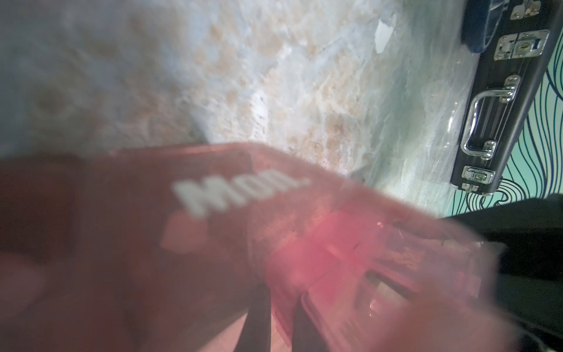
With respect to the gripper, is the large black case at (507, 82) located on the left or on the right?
Easy: right.

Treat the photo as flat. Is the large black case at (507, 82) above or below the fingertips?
The large black case at (507, 82) appears above the fingertips in the photo.

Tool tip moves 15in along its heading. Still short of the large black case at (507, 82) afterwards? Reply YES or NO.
NO

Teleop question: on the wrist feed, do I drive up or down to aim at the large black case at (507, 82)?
Needs to go up.

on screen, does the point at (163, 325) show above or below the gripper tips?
In the shot, the point at (163, 325) is below the gripper tips.

